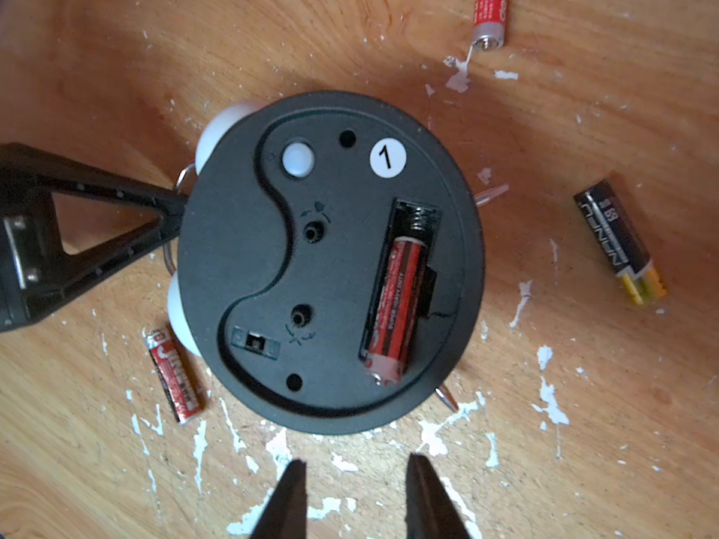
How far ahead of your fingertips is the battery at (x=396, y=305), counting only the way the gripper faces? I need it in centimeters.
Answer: 5.4
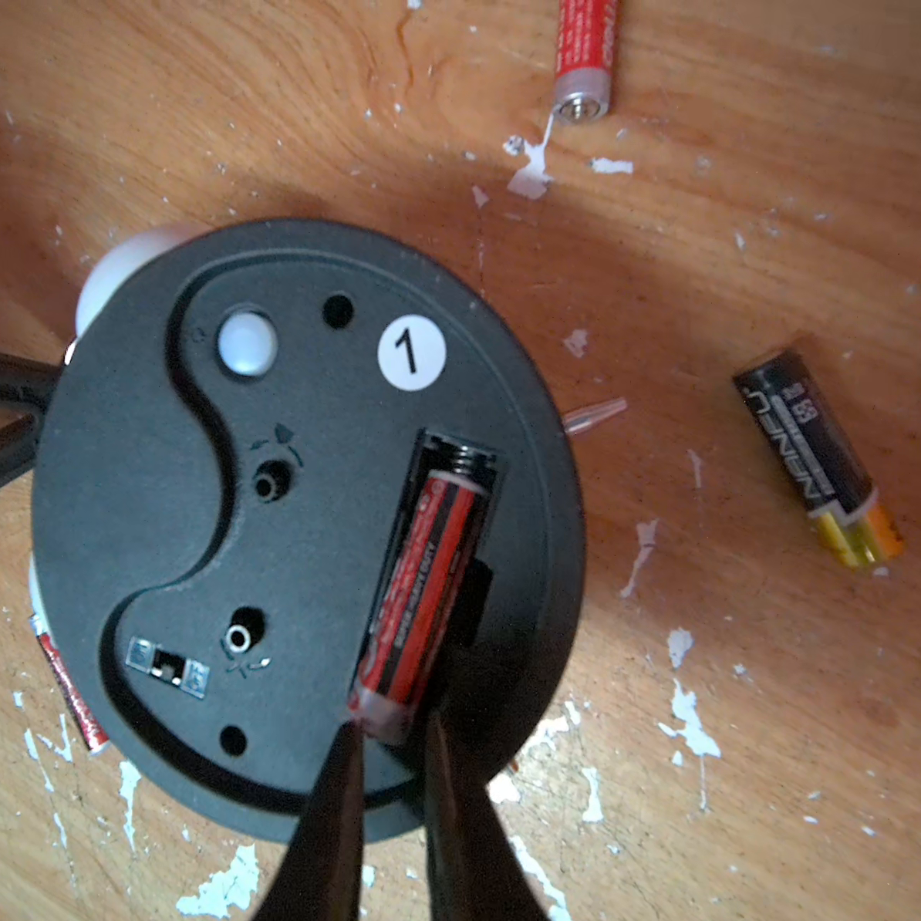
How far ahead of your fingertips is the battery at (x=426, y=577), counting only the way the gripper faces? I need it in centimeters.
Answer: 1.4
